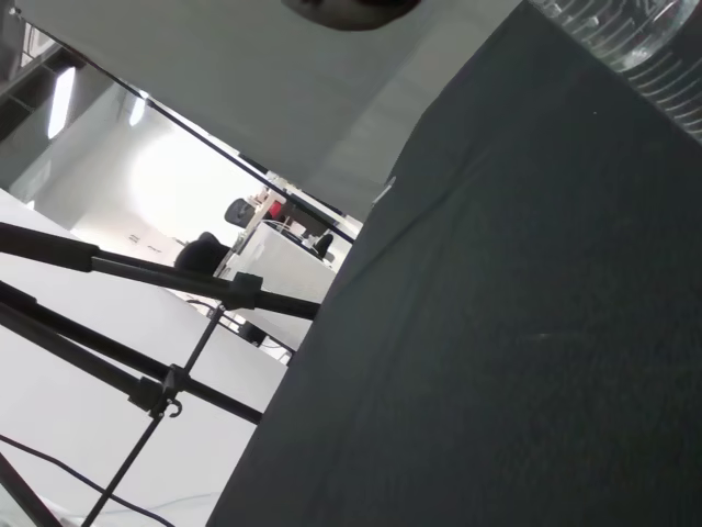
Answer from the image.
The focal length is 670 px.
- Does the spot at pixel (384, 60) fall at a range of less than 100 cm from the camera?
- no
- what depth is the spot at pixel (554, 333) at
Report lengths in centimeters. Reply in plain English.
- 25 cm.
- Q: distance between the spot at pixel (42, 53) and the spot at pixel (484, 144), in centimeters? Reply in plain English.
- The distance is about 702 cm.
